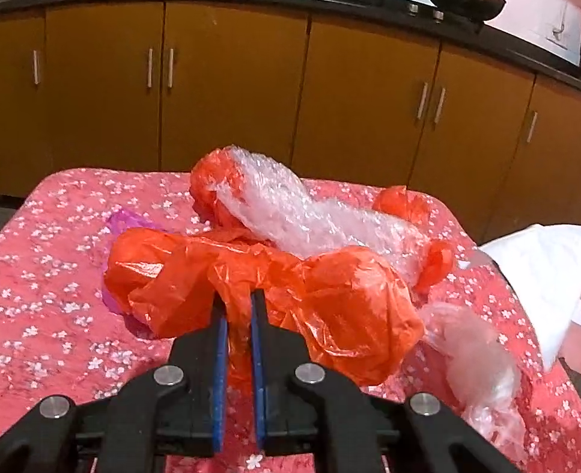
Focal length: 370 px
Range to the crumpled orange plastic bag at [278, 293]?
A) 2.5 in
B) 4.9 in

B

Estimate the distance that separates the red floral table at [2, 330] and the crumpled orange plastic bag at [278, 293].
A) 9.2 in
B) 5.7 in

A

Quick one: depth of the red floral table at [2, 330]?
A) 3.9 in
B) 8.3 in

B

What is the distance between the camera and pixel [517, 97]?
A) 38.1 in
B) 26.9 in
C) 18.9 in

A

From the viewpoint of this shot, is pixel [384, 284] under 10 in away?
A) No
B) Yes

B

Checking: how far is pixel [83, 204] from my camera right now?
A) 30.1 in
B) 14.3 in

B

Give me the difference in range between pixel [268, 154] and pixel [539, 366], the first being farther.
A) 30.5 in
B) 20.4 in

A

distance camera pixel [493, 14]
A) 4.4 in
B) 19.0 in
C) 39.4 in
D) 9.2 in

C

